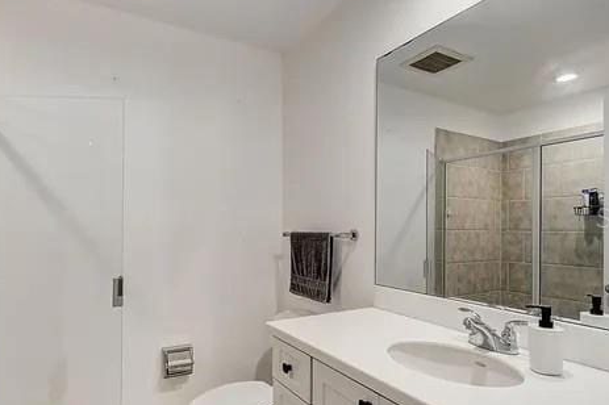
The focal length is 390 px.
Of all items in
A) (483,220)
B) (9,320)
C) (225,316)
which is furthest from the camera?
(225,316)

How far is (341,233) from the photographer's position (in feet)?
6.58

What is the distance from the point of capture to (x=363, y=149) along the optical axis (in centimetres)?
189

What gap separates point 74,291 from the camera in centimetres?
183

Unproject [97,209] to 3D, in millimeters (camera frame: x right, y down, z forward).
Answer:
(-1021, 39, 1891)

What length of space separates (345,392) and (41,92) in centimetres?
198

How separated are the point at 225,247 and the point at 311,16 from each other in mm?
1419

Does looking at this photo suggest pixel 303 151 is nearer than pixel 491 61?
No

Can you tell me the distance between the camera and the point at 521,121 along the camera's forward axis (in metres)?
1.31

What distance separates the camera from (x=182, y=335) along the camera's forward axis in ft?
7.10

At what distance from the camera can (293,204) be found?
2436 mm

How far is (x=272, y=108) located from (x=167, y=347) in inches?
63.0

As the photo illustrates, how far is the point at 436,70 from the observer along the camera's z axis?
1.60 m

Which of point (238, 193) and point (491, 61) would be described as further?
point (238, 193)

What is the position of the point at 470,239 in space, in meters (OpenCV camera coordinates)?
(0.63, 0.15, 1.47)

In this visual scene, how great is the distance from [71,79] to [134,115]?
334mm

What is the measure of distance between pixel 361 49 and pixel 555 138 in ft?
3.40

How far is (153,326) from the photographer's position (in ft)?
6.86

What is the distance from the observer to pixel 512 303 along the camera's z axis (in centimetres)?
126

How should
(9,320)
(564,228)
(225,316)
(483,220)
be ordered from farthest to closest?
(225,316) > (9,320) > (483,220) > (564,228)

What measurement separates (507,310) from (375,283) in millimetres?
628

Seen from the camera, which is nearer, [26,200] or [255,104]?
[26,200]

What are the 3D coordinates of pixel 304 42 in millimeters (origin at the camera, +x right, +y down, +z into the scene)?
(-2, -972, 2398)
